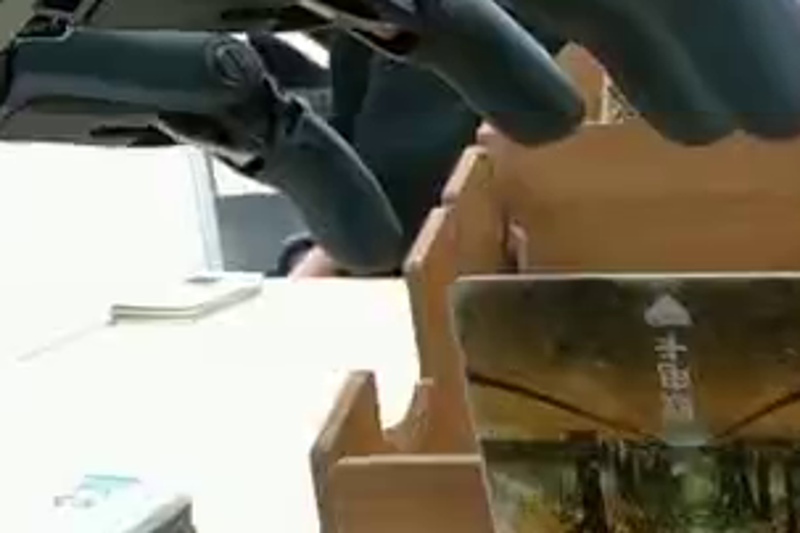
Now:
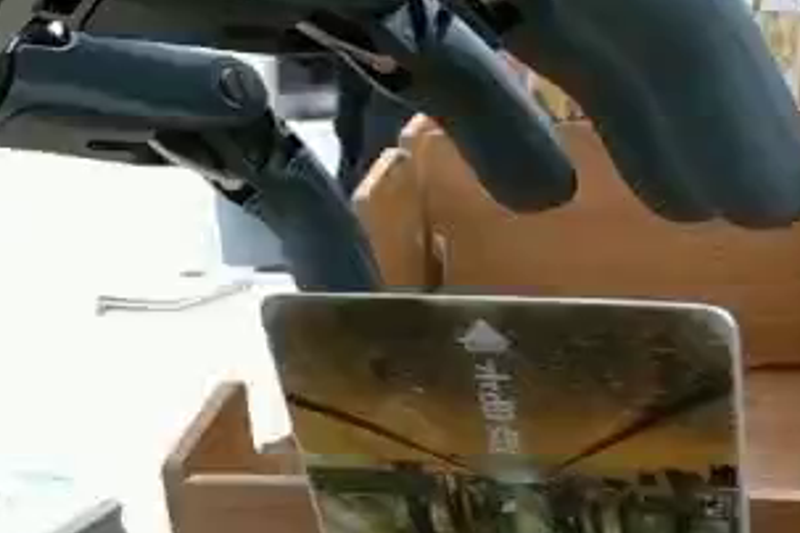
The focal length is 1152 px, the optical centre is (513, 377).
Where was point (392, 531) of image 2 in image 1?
[560, 499]
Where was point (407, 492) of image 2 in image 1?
[579, 460]
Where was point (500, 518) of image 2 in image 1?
[668, 481]
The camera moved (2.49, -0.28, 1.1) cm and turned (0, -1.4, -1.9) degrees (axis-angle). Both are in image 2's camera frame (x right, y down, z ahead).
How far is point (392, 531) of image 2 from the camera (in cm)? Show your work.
Match in image 1: (560, 499)
Lens distortion: small
Without the rotation = (560, 499) rotated by (0, 1.4, 1.9) degrees = (584, 501)
Parallax in x = 584 - 392 = 192 px
Pixels from centre = 584 - 513 = 71 px
Depth = (focal length × move right - pixels from centre × move ahead) / parallax = (1152 × 2.49 - 71 × 1.1) / 192 = (2868.48 - 78.1) / 192 = 2790.38 / 192 = 14.5 cm
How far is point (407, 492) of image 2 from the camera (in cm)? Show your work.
Match in image 1: (579, 460)
Lens distortion: small
Without the rotation = (579, 460) rotated by (0, 1.4, 1.9) degrees = (604, 463)
Parallax in x = 604 - 407 = 197 px
Pixels from centre = 604 - 513 = 91 px
Depth = (focal length × move right - pixels from centre × move ahead) / parallax = (1152 × 2.49 - 91 × 1.1) / 197 = (2868.48 - 100.1) / 197 = 2768.38 / 197 = 14.1 cm
